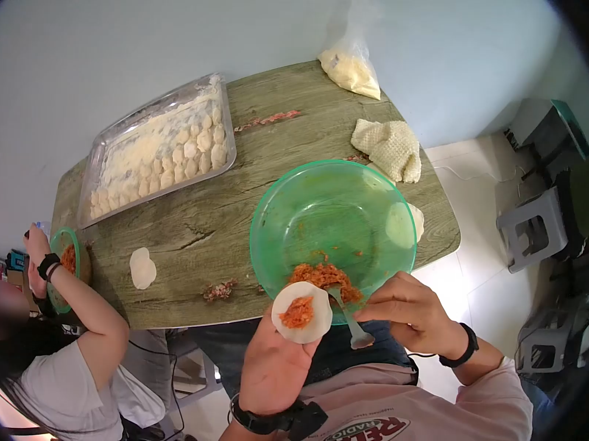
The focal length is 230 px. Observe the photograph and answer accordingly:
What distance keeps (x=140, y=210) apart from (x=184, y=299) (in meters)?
0.239

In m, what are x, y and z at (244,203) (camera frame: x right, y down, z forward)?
(-0.093, -0.031, 0.413)

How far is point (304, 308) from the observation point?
0.774ft

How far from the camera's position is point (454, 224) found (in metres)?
0.364

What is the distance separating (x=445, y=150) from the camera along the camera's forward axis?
1.211m

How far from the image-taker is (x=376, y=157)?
384mm

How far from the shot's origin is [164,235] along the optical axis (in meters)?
0.407

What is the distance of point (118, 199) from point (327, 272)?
0.501 m

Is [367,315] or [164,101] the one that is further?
[164,101]

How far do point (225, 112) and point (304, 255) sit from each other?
1.118 ft

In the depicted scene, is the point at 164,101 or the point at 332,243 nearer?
the point at 332,243

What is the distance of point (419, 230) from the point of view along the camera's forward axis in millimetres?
365

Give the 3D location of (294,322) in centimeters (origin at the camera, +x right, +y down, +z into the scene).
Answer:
(0.1, 11.2, 23.1)

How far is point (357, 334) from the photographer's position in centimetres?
23.2

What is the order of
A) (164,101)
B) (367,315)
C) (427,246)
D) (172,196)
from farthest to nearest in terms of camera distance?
(164,101), (172,196), (427,246), (367,315)

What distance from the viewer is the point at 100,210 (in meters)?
0.412

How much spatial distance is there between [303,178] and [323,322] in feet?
0.821

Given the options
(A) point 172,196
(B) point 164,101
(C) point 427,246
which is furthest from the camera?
(B) point 164,101

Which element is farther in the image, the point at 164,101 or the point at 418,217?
the point at 164,101

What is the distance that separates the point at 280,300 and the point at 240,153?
0.324m

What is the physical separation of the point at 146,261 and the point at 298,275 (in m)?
0.314

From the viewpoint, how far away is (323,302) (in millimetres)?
236

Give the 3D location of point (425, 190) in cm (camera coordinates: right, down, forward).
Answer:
(26.0, -5.6, 38.9)
